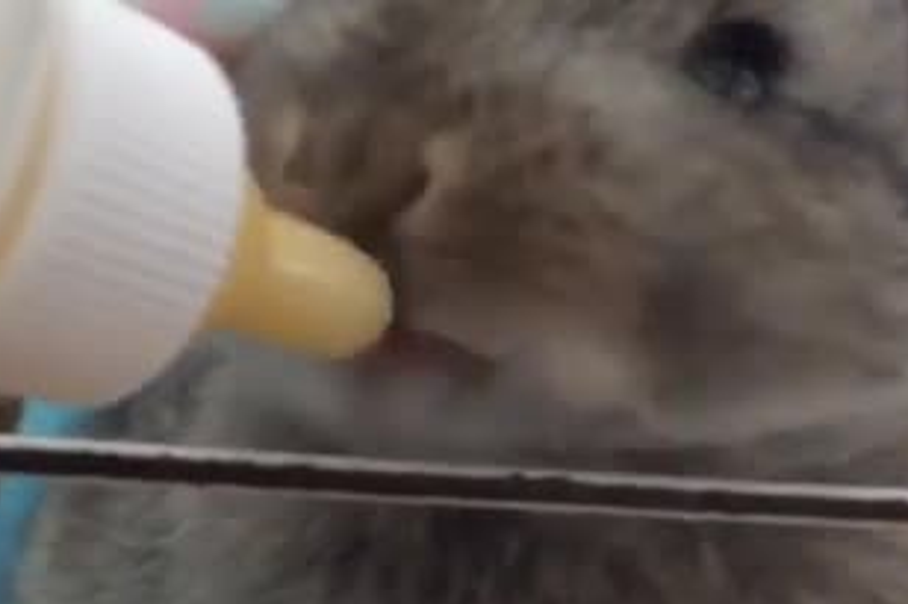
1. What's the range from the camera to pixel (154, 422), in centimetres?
approx. 62.6 cm
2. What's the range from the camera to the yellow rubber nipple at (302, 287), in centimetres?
approx. 44.9 cm
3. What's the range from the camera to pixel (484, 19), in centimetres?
approx. 49.5 cm
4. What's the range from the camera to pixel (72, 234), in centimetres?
approx. 40.8 cm
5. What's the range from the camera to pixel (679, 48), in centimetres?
approx. 52.1 cm
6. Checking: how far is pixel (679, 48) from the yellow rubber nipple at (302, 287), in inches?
approx. 3.6 in
